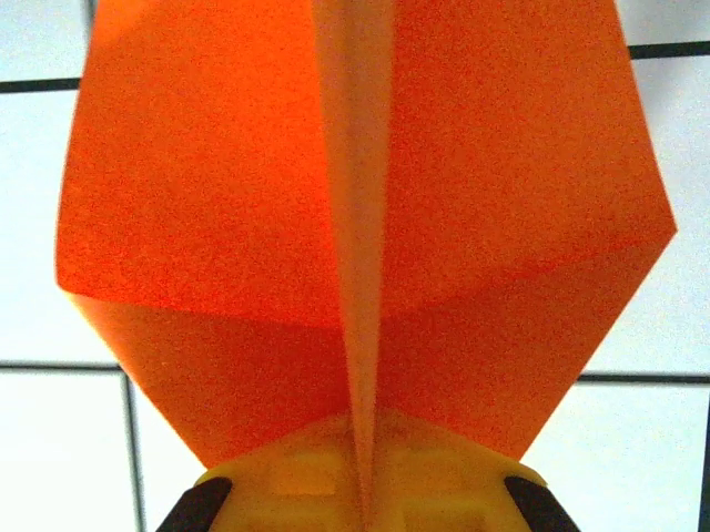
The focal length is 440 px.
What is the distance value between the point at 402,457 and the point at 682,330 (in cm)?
11.8

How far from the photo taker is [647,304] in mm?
137

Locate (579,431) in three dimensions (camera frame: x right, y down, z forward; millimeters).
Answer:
(75, 54, 144)

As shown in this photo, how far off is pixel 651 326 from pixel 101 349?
0.616ft

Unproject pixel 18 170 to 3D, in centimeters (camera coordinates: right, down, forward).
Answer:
(-11.8, -3.5, 15.2)

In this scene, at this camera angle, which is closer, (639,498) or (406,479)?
(406,479)

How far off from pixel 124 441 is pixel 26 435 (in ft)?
0.133

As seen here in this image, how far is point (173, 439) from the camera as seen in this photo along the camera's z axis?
160 millimetres

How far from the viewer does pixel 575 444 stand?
145mm

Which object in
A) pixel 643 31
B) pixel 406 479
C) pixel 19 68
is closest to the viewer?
pixel 406 479

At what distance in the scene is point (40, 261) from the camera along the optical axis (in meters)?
0.156

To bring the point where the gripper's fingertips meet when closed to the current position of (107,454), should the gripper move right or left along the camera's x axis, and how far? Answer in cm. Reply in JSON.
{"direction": "left", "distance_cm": 9.6}

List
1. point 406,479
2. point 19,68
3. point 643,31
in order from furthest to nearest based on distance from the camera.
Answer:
point 19,68 > point 643,31 > point 406,479

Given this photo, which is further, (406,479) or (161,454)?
(161,454)

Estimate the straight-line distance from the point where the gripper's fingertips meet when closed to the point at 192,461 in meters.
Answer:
0.099

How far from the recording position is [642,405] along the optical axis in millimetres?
141

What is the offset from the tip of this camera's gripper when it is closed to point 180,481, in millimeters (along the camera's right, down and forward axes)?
(-67, 45, 70)

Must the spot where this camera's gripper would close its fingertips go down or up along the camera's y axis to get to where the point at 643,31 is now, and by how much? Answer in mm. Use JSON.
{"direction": "up", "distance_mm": 104}

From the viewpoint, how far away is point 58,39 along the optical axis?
0.144 m

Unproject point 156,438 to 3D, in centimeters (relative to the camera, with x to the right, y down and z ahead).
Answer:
(-7.3, 6.2, 16.1)

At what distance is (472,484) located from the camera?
0.202ft

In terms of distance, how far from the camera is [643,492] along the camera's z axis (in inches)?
5.70

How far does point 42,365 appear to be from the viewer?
162 millimetres

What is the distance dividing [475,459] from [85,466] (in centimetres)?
16.3

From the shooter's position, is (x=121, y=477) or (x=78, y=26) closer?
(x=78, y=26)

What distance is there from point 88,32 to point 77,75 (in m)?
0.014
